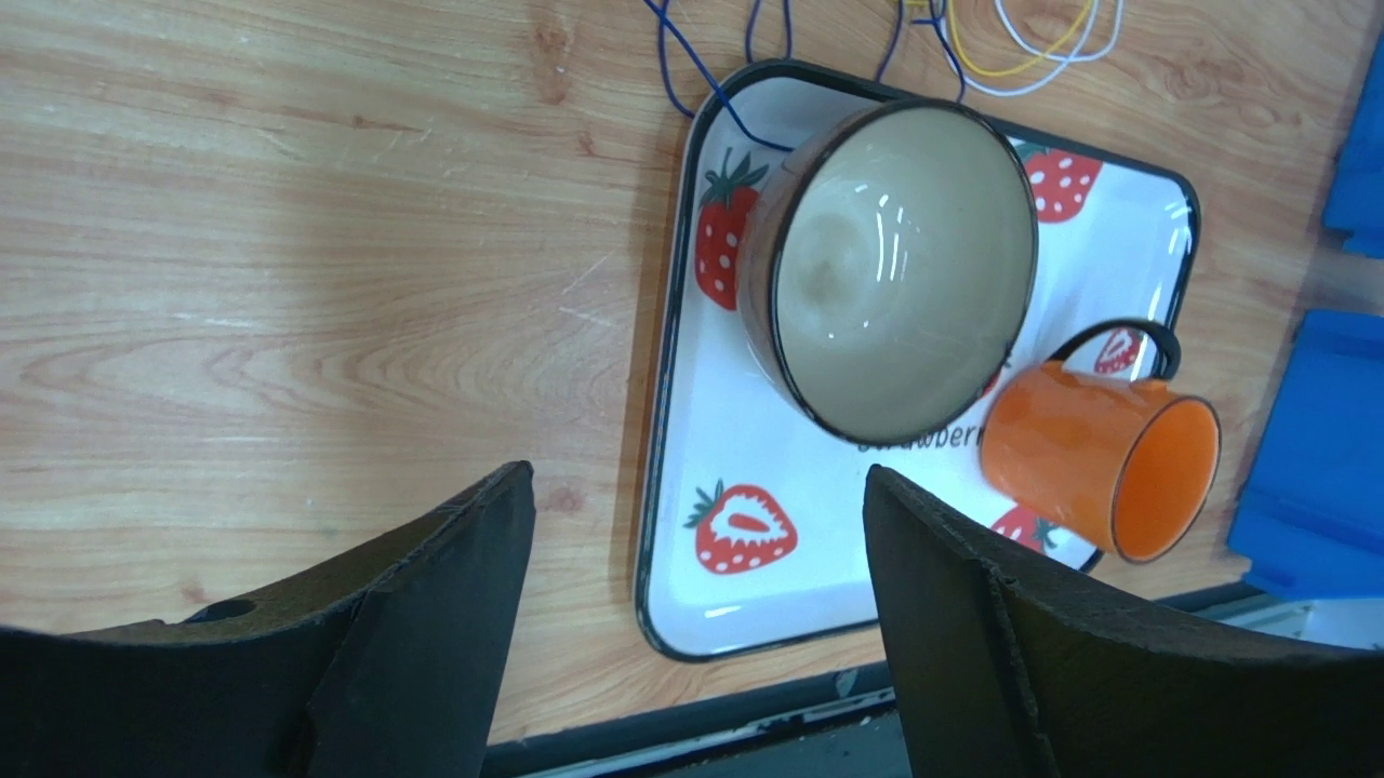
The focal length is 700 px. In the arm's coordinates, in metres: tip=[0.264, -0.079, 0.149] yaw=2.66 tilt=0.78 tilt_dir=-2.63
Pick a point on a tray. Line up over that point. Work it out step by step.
Tray: pixel (747, 468)
Where the gripper would land: (529, 363)
Offset right in the picture ~ 0.099 m
Offset up in the picture ~ -0.059 m
Picture right, in the arm's axes = (cos(yaw), sin(yaw)) = (cos(2.66), sin(2.66)) = (-0.886, 0.463)
Picture up, in the arm's axes = (-sin(yaw), cos(yaw)) = (-0.463, -0.886)
Move = offset right * picture right + offset up * picture up = 0.099 * (-0.886, 0.463) + (-0.059) * (-0.463, -0.886) = (-0.060, 0.098) m
Goal = tip + move = (0.264, -0.079) + (-0.060, 0.098) = (0.204, 0.019) m
Length of the move = sqrt((-0.060)**2 + 0.098**2) = 0.115 m
Already lined up (within 0.02 m)? 0.115 >= 0.02, so no
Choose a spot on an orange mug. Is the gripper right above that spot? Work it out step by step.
Orange mug: pixel (1098, 444)
Where the gripper would land: (529, 363)
Offset right in the picture ~ 0.259 m
Offset up in the picture ~ -0.051 m
Picture right, in the arm's axes = (cos(yaw), sin(yaw)) = (cos(2.66), sin(2.66)) = (-0.886, 0.463)
Picture up, in the arm's axes = (-sin(yaw), cos(yaw)) = (-0.463, -0.886)
Move = offset right * picture right + offset up * picture up = 0.259 * (-0.886, 0.463) + (-0.051) * (-0.463, -0.886) = (-0.206, 0.165) m
Goal = tip + move = (0.264, -0.079) + (-0.206, 0.165) = (0.058, 0.086) m
Length of the move = sqrt((-0.206)**2 + 0.165**2) = 0.264 m
Lined up (within 0.02 m)? 0.264 >= 0.02, so no
